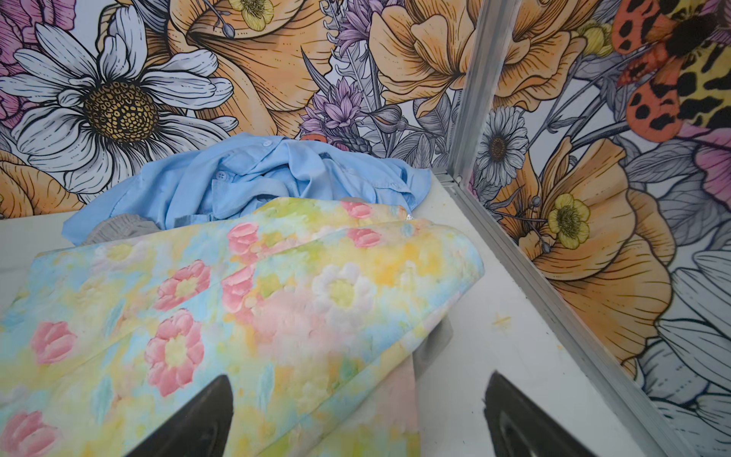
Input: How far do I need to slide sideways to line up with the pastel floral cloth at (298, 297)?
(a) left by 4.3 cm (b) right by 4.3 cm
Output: (a) left by 4.3 cm
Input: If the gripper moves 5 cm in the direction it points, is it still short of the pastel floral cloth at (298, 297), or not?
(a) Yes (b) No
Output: (a) Yes
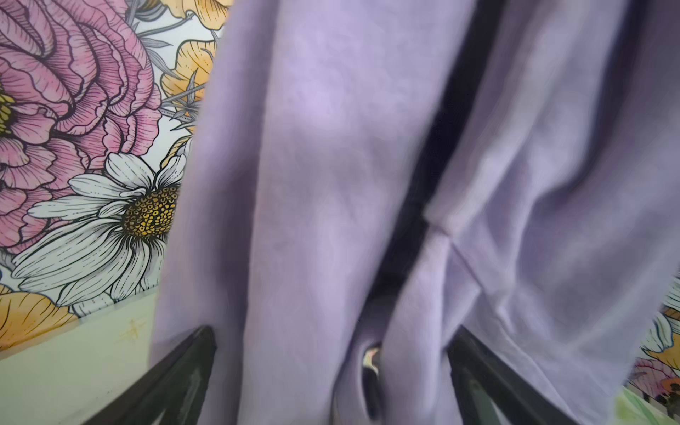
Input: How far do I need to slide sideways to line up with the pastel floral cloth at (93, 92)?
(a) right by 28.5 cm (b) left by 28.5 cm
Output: (b) left by 28.5 cm
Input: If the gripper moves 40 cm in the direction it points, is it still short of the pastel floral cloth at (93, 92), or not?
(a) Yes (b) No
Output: (b) No
